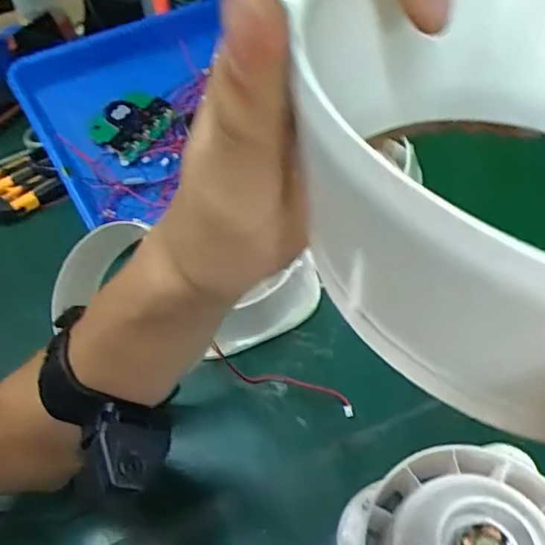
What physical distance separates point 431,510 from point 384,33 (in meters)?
0.271

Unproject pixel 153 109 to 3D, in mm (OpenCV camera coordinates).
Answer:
(-126, -173, 615)

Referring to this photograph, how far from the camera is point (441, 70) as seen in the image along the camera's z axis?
0.167 m

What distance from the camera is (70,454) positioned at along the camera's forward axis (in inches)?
13.72

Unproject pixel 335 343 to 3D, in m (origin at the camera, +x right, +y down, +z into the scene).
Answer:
(0.051, 0.058, 0.469)

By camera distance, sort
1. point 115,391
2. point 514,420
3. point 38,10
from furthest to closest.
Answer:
point 38,10, point 115,391, point 514,420

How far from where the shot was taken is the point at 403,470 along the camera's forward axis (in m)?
0.357

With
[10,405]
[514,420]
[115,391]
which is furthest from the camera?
[10,405]

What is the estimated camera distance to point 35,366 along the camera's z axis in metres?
0.339

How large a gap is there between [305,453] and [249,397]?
60 millimetres

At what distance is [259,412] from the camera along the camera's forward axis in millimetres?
435

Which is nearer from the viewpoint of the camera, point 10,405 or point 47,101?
point 10,405

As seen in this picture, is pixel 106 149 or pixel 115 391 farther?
pixel 106 149

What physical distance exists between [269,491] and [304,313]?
144 mm

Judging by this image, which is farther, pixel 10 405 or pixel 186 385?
pixel 186 385

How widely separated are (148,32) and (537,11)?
0.561 m

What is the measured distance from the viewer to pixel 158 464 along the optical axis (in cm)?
40.8

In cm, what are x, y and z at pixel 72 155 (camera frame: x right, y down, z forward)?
(-20.3, -11.8, 58.8)

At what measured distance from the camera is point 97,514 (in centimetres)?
39.3

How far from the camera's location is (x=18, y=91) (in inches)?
23.39

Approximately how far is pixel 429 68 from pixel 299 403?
0.314m

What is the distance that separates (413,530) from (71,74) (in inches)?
21.78

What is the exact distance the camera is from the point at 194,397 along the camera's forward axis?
0.436 m
